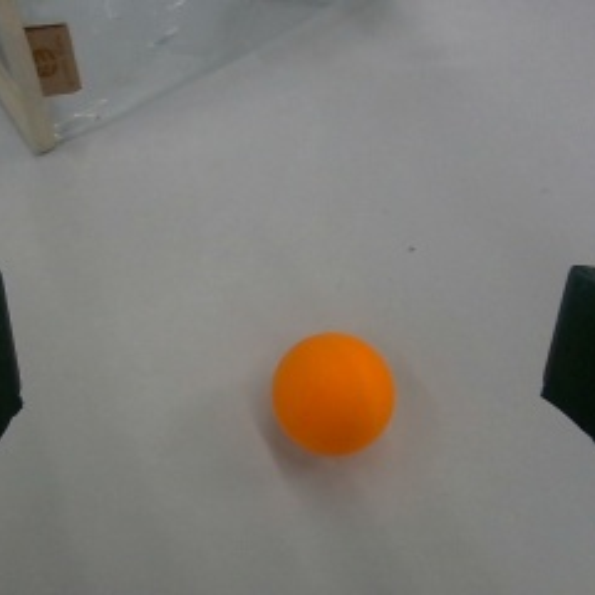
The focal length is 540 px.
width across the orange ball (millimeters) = 37
